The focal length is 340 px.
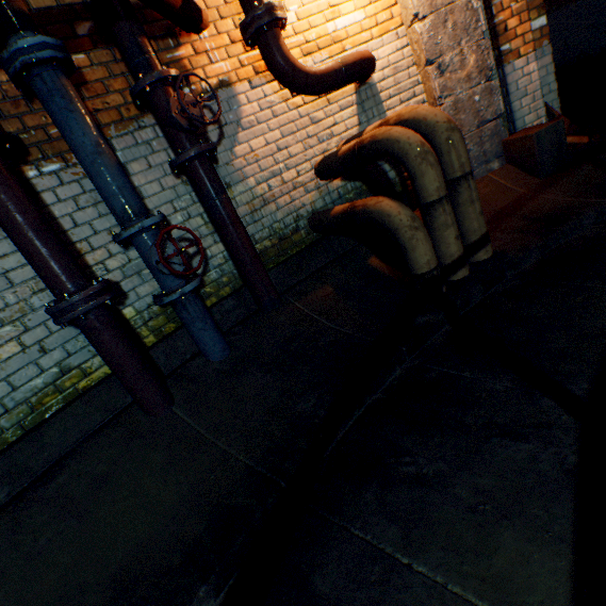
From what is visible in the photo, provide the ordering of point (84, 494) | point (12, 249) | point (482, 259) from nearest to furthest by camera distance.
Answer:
point (84, 494), point (12, 249), point (482, 259)

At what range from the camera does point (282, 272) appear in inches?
128

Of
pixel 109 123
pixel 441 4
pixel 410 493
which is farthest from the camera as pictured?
pixel 441 4

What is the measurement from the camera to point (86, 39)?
2415 millimetres

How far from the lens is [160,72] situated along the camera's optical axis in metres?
2.30

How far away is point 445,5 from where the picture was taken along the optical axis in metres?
3.37

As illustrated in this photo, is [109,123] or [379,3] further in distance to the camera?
[379,3]

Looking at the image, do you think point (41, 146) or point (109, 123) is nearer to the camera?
point (41, 146)

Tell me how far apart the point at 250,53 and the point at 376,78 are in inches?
51.2

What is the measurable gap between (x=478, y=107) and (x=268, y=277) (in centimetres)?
291

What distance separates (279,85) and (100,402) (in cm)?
305

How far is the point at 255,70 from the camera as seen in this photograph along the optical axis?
307cm

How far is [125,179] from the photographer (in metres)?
2.25

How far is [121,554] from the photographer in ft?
5.23

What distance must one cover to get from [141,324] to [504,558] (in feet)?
8.30

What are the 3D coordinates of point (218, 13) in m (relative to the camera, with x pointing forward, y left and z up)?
(2.89, 0.70, 2.40)

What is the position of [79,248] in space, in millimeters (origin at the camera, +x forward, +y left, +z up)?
(2369, 1575, 379)

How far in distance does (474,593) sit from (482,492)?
0.36m

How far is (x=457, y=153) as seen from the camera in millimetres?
2566

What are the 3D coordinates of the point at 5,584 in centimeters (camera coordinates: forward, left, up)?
(156, 143, -135)

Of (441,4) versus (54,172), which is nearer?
(54,172)

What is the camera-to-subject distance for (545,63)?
12.8 feet

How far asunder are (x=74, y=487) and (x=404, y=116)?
133 inches
